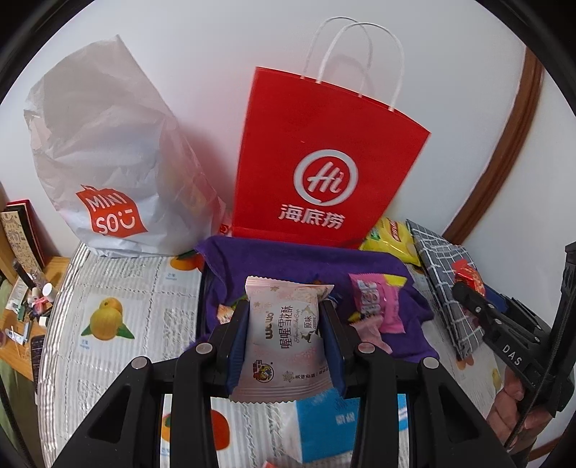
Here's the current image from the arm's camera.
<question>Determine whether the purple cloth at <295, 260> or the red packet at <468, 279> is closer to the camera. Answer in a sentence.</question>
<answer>Of the purple cloth at <295, 260> and the red packet at <468, 279>, the lower depth value goes to the red packet.</answer>
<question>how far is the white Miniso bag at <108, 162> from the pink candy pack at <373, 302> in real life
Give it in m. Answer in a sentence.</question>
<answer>The distance from the pink candy pack at <373, 302> to the white Miniso bag at <108, 162> is 0.362 m.</answer>
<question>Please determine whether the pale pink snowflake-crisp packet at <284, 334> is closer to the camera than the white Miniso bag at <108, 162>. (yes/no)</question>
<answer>yes</answer>
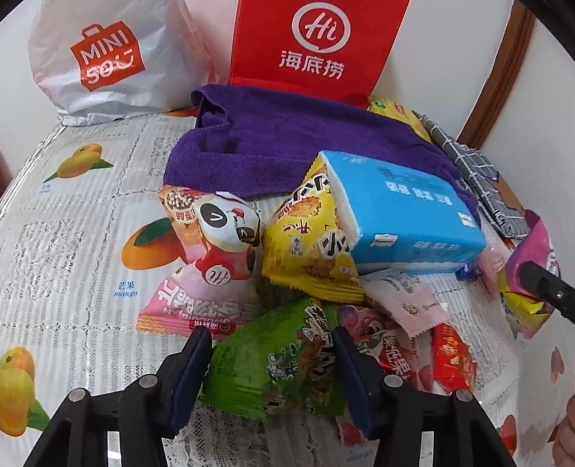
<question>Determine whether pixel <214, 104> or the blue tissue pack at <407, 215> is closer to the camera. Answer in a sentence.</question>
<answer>Of pixel <214, 104> and the blue tissue pack at <407, 215>, the lower depth value goes to the blue tissue pack at <407, 215>.</answer>
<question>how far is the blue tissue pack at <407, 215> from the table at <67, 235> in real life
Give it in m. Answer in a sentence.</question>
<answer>The distance from the table at <67, 235> to the blue tissue pack at <407, 215> is 0.257 m.</answer>
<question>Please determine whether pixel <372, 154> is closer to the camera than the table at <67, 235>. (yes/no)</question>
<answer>no</answer>
